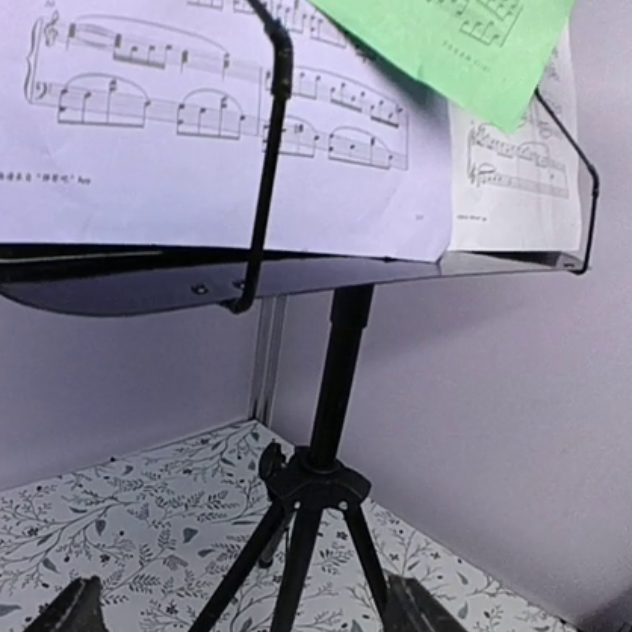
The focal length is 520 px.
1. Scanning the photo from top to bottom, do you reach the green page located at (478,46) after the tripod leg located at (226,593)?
no
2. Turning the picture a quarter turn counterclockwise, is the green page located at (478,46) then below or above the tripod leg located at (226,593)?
above
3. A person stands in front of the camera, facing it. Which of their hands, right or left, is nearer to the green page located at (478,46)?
left
